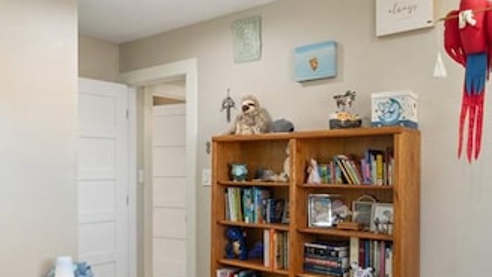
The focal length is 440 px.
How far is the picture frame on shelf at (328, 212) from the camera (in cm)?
260.9
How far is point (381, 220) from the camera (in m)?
2.373
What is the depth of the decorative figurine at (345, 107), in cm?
249.9
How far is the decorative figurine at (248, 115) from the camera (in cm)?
290.4
